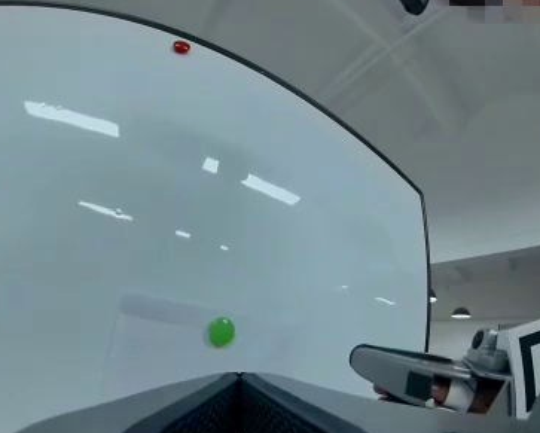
Which lies at a shorter distance from the camera: the surface at (375,180) or the surface at (124,377)?
=> The surface at (124,377).
In this picture, how far from the camera is the surface at (359,338)?
=> 32.0 cm.
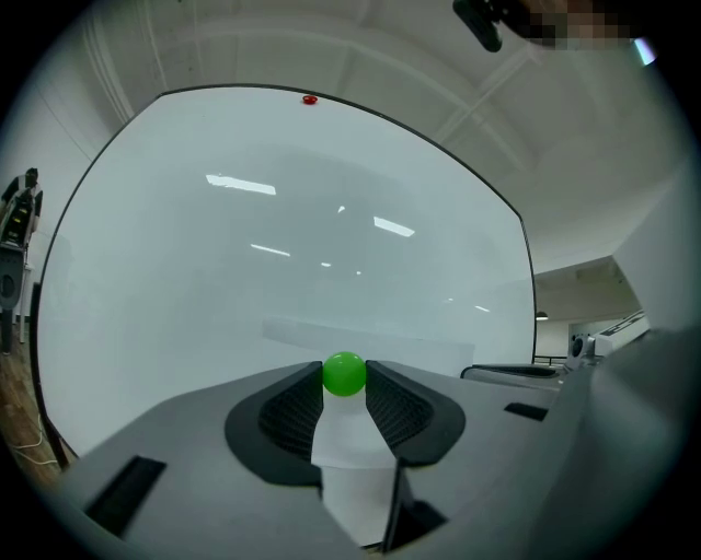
Which lies at a shorter distance from the camera: the surface at (314,183) or the surface at (208,359)?
=> The surface at (208,359).
In this picture, how far from the camera is the surface at (324,292)?
=> 16.6 cm.
